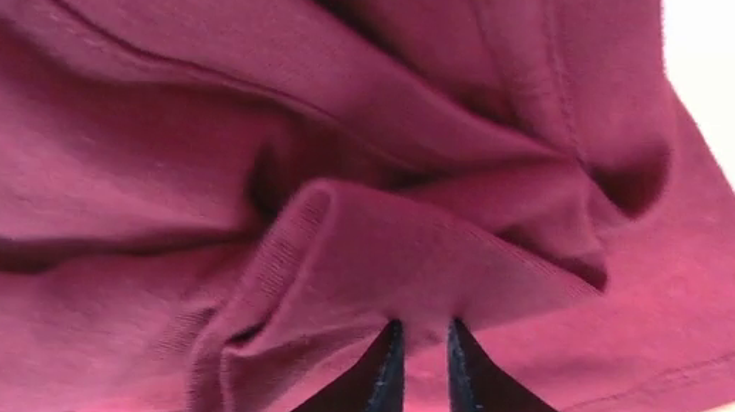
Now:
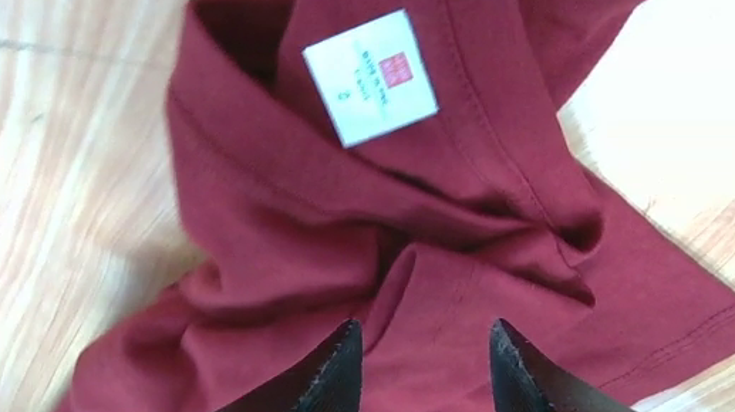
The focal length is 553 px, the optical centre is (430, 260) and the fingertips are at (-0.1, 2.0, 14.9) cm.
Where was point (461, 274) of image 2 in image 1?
[409, 230]
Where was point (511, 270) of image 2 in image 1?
[499, 227]
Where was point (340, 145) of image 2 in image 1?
out of view
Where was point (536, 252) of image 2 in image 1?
[547, 200]
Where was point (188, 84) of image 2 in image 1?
out of view
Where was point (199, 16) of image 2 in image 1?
out of view
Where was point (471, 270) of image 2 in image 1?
[427, 225]
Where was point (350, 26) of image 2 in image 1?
out of view
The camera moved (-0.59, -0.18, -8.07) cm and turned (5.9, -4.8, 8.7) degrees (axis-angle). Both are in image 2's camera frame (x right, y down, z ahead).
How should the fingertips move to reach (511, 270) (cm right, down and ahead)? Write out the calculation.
Match in image 1: (499, 227)
Lens distortion: small
Without the rotation = (499, 227) rotated by (-5.9, 4.8, -8.7) degrees = (545, 270)
Disparity in x = 545 - 511 = 34 px
Pixels from centre = 545 - 430 = 115 px
Depth = (focal length * move right - pixels from centre * move ahead) / disparity = (553 * (-0.59) - 115 * (-8.07)) / 34 = (-326.27 - (-928.05)) / 34 = 601.78 / 34 = 17.7 cm
Right of the camera = (x - centre x) * depth / focal length = (511 - 430) * 17.7 / 553 = 2.6 cm
Down from the camera = (y - centre y) * depth / focal length = (270 - 260) * 17.7 / 553 = 0.3 cm
Offset = (right, down, depth) - fingertips = (2.6, 0.3, 17.7) - (-0.1, 2.0, 14.9) = (2.7, -1.7, 2.8) cm
Between the fingers? no
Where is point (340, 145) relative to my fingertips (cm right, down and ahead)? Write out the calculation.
Match in image 1: out of view, so can't triangulate
Depth by eye ≈ 14.4 cm
Right of the camera = (x - centre x) * depth / focal length = (340 - 430) * 14.4 / 553 = -2.3 cm
Down from the camera = (y - centre y) * depth / focal length = (145 - 260) * 14.4 / 553 = -3.0 cm
Offset = (right, down, depth) - fingertips = (-2.3, -3.0, 14.4) - (-0.1, 2.0, 14.9) = (-2.2, -5.0, -0.5) cm
Between the fingers? no
